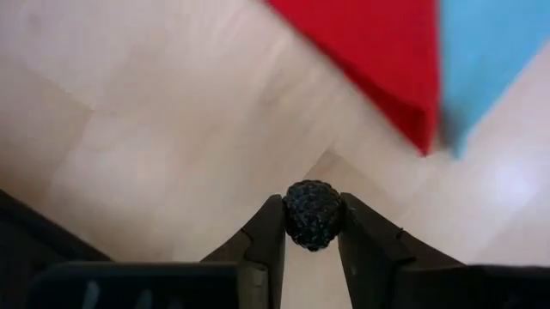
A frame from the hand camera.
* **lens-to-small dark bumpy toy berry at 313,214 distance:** 9.0 cm.
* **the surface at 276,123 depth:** 12.2 cm.
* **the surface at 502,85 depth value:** 11.8 cm.
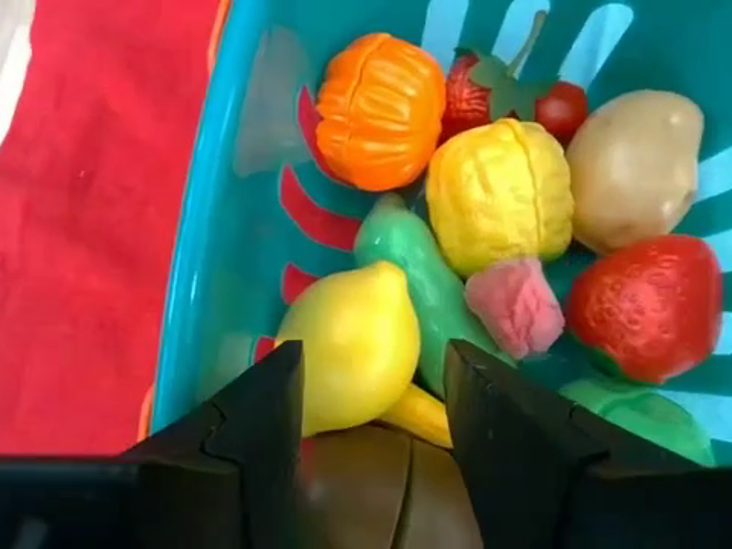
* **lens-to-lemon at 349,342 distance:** 13.4 cm.
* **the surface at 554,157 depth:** 16.0 cm.
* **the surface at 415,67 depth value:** 15.7 cm.
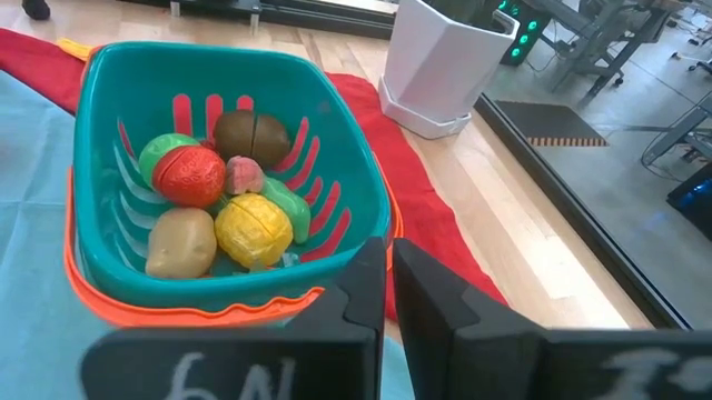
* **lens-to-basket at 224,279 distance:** 16.3 cm.
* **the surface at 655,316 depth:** 35.1 cm.
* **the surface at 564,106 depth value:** 320.6 cm.
